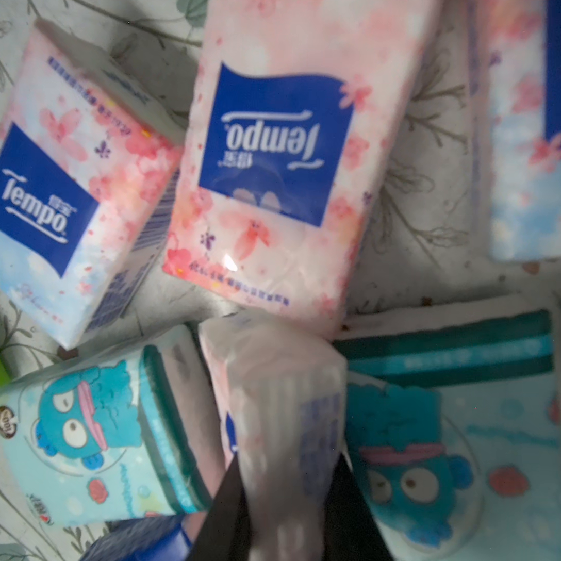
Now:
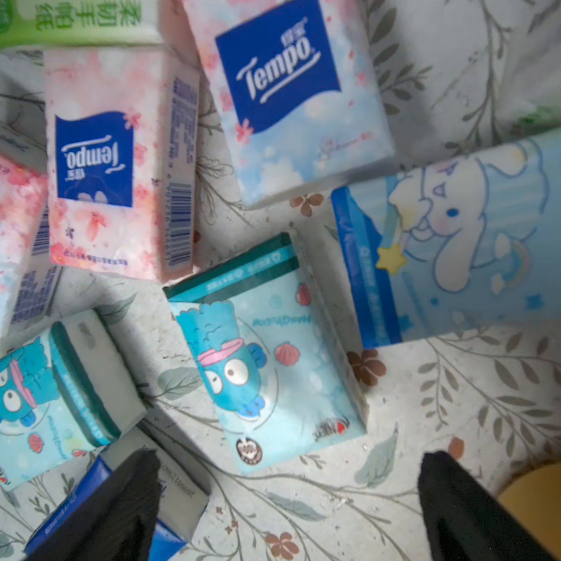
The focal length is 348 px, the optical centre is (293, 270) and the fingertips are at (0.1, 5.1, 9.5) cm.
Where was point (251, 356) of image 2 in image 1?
[451, 471]
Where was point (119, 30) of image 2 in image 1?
out of view
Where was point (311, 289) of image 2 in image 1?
[558, 396]
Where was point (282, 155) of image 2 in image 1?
out of view
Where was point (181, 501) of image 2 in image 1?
out of view
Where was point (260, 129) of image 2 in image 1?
out of view
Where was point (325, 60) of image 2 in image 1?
out of view
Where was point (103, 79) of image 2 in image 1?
[319, 20]
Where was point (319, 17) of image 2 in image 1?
out of view
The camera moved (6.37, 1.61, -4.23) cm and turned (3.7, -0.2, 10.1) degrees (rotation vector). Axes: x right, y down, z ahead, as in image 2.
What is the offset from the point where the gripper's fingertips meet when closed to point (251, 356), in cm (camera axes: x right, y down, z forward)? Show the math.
Match in image 1: (451, 471)
Lens distortion: small
Corrected for the turn = (451, 471) rotated by (-3.7, 0.2, -10.1) degrees = (495, 470)
Parallax in x = 495 - 251 = 244 px
Pixels from centre = 495 - 293 = 202 px
Depth = (focal length * move right - pixels from centre * move ahead) / parallax = (348 * 6.37 - 202 * (-4.23)) / 244 = (2216.76 - (-854.46)) / 244 = 3071.22 / 244 = 12.6 cm
Right of the camera: about -1.5 cm
Down from the camera: about 2.9 cm
Offset = (right, down, depth) - fingertips = (-1.5, 2.9, 12.6) - (0.1, 5.1, 9.5) = (-1.6, -2.2, 3.1) cm
If I closed now, would that point be between the fingertips? no
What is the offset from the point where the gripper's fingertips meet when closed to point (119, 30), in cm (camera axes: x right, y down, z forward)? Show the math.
Match in image 1: out of view, so can't triangulate
Estimated depth: about 11.8 cm
Right of the camera: about -5.9 cm
Down from the camera: about -7.6 cm
Offset = (right, down, depth) - fingertips = (-5.9, -7.6, 11.8) - (0.1, 5.1, 9.5) = (-6.0, -12.7, 2.3) cm
If I closed now, would that point be between the fingertips? no
